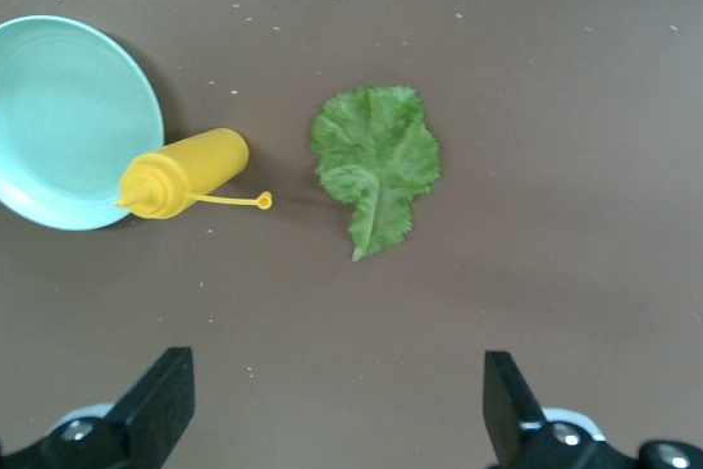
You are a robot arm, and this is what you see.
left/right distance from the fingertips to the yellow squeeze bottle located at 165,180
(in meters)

0.128 meters to the left

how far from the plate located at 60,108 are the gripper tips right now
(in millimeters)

443 millimeters

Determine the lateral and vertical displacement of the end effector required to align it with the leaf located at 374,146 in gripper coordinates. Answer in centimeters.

1.2 centimeters to the right / 5.7 centimeters up

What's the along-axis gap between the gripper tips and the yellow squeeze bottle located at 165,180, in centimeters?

17.4 centimeters

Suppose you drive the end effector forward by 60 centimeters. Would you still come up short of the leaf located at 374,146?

no

